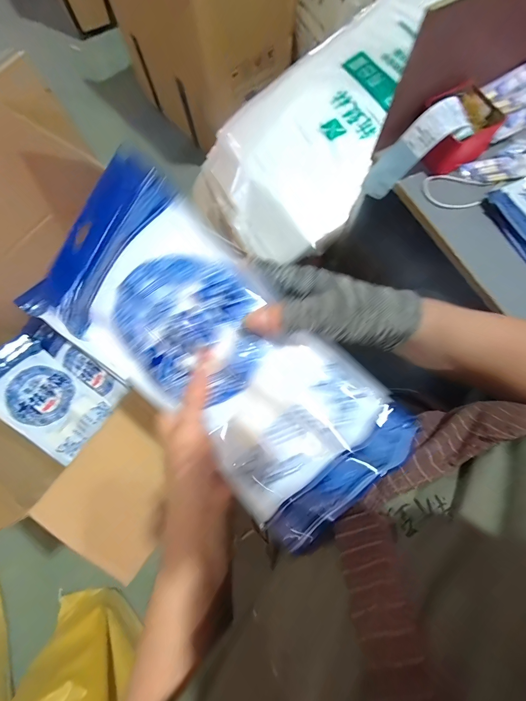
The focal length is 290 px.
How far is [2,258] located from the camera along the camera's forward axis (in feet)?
1.750

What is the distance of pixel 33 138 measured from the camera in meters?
0.462

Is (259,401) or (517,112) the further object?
(517,112)

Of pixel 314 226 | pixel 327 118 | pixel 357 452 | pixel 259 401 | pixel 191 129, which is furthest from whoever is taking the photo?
pixel 191 129

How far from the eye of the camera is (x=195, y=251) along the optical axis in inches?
9.13

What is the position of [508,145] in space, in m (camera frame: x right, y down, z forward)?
(0.405, -0.338, 0.480)

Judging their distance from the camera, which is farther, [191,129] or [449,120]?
[191,129]

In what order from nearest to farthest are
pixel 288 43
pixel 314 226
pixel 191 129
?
pixel 314 226 < pixel 288 43 < pixel 191 129

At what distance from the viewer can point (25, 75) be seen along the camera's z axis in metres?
0.414

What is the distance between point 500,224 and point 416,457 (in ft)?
1.473

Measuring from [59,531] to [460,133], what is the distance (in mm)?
830

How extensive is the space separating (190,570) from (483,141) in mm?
707

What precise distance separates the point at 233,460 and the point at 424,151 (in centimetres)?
52.9

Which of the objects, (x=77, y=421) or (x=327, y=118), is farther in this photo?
(x=327, y=118)

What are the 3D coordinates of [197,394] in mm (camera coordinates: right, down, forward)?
(-52, 35, 231)

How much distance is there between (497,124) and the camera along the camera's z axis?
45.9cm

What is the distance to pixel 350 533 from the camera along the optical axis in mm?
188

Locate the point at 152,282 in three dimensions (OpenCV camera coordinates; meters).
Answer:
(-0.088, -0.054, 0.232)

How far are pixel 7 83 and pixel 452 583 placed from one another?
0.707 metres

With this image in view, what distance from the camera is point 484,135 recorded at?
1.531 ft

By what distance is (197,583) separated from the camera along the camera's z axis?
0.235 m

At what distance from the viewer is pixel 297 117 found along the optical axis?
0.706m

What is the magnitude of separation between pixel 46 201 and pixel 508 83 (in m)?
0.832
